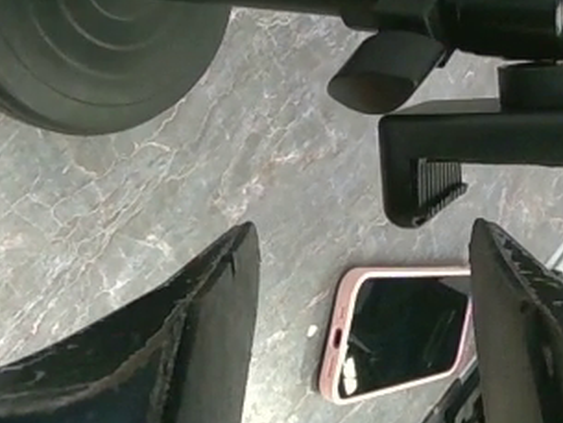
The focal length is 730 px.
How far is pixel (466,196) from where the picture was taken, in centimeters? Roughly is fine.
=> 49
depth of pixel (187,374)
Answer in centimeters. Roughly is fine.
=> 9
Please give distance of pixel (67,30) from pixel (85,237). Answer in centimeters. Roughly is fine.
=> 8
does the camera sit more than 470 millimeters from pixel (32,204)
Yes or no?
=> No.
